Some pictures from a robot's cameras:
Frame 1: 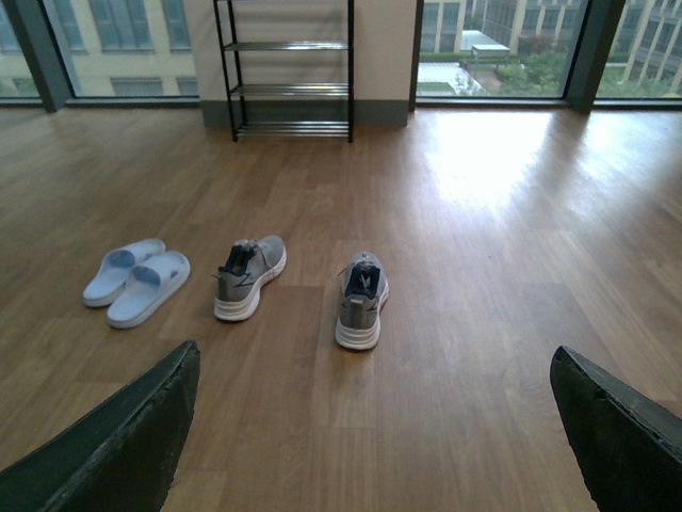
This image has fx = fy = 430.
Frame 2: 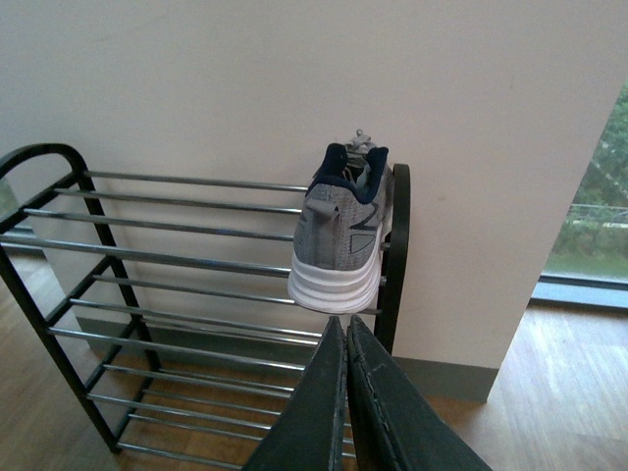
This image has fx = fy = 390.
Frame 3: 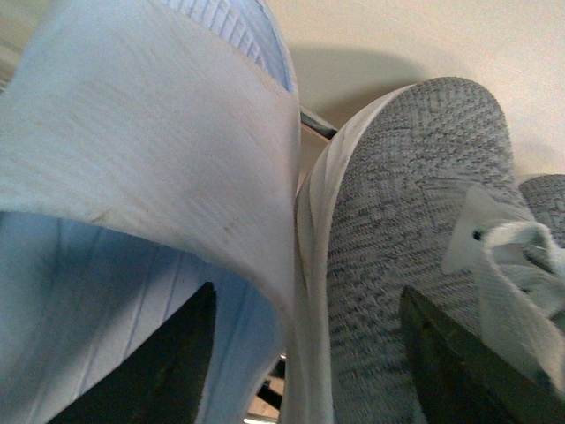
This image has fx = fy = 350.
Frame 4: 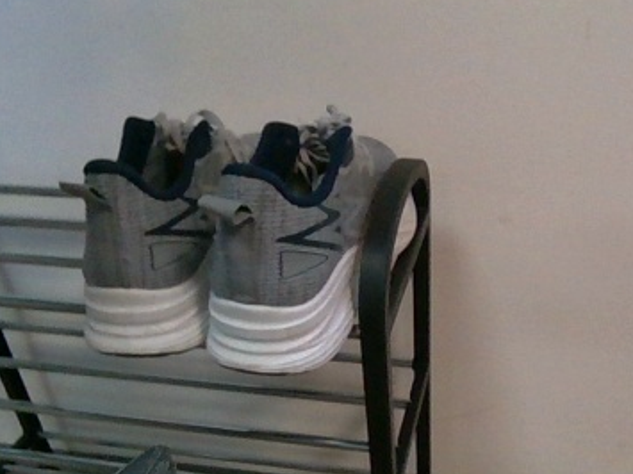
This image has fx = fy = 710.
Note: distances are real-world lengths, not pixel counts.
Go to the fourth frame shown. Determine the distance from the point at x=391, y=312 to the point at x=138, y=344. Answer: 16.0 cm.
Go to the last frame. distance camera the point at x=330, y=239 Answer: 41.0 cm.
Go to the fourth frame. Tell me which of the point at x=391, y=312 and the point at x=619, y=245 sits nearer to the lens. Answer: The point at x=391, y=312.
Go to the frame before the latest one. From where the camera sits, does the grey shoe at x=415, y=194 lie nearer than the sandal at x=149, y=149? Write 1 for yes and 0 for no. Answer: 0
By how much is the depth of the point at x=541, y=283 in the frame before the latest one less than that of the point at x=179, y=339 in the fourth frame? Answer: 36.8 cm.
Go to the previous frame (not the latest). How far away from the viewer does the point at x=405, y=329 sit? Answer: 9.4 cm.
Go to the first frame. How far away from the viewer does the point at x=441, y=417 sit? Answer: 65.8 cm.
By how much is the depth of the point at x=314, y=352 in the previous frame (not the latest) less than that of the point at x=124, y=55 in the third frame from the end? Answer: 38.9 cm.
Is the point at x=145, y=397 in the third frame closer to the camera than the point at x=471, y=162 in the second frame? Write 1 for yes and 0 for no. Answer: 1
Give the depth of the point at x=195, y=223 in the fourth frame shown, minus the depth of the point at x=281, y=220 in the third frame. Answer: 34.1 cm.
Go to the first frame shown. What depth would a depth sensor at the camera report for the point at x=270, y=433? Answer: 63.8 cm.
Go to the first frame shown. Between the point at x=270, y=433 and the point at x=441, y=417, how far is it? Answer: 26.5 cm.
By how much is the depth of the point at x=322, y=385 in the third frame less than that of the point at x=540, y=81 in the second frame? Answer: 34.1 cm.
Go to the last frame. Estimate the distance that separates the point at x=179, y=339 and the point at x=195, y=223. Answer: 7.4 cm.
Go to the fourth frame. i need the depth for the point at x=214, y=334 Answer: 43.8 cm.
